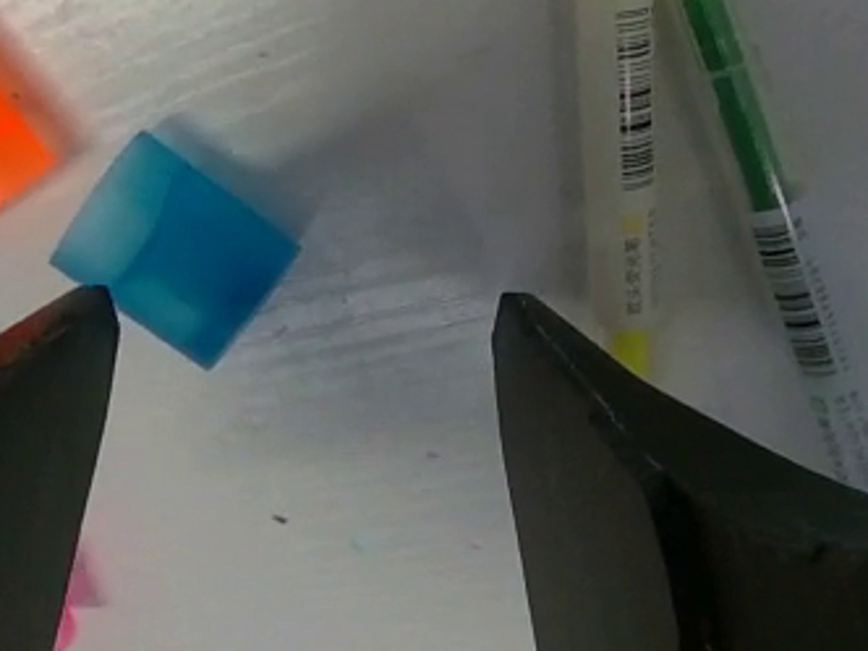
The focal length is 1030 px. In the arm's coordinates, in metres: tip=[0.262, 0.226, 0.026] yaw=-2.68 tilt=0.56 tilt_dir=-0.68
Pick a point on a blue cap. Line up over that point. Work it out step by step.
Blue cap: pixel (186, 254)
Where the gripper would land: (325, 278)
Gap right in the image: about -0.019 m
Gap up in the image: about 0.006 m
Image right, in the arm's axes = (cos(yaw), sin(yaw)) = (cos(-2.68), sin(-2.68)) = (-0.895, -0.445)
Image up, in the arm's axes = (-sin(yaw), cos(yaw)) = (0.445, -0.895)
Move = gap right * image right + gap up * image up = -0.019 * (-0.895, -0.445) + 0.006 * (0.445, -0.895) = (0.020, 0.003) m
Goal = tip + move = (0.262, 0.226) + (0.020, 0.003) = (0.282, 0.229) m
Length of the move = sqrt(0.020^2 + 0.003^2) = 0.02022 m
Lined up before the move (within 0.02 m)? 0.02022 >= 0.02, so no
